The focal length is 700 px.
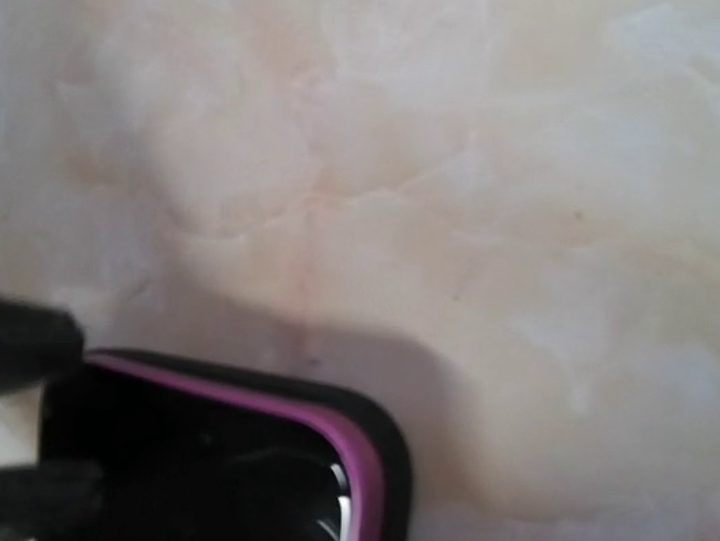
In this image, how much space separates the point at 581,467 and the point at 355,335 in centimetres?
4.2

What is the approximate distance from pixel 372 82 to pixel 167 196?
4.8cm

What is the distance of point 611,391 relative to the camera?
0.099 metres

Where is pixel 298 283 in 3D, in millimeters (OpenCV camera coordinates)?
(-11, 2, 123)

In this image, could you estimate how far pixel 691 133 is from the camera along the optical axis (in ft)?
0.318

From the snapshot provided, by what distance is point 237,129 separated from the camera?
0.131 m

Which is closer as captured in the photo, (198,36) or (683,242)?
(683,242)

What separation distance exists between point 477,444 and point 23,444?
10.8 cm

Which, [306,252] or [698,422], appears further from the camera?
[306,252]

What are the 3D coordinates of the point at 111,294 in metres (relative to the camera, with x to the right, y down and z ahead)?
(-0.053, 0.005, 0.142)

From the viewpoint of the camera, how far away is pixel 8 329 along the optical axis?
0.099m

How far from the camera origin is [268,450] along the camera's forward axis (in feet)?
0.325

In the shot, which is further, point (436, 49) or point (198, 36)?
point (198, 36)

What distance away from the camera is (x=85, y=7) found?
0.505 ft

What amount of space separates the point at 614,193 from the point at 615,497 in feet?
0.148

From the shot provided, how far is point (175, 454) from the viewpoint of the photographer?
0.355 feet

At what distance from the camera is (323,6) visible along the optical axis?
0.411 feet

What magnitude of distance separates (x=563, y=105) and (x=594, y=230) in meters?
0.020

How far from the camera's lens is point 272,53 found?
0.424 ft

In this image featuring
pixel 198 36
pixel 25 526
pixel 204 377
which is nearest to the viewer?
pixel 25 526

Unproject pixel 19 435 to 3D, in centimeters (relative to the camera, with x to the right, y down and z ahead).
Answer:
(-8.0, 3.9, 15.2)

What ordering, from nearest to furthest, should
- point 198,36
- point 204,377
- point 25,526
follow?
point 25,526, point 204,377, point 198,36

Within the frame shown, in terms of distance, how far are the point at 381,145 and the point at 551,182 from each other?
30mm
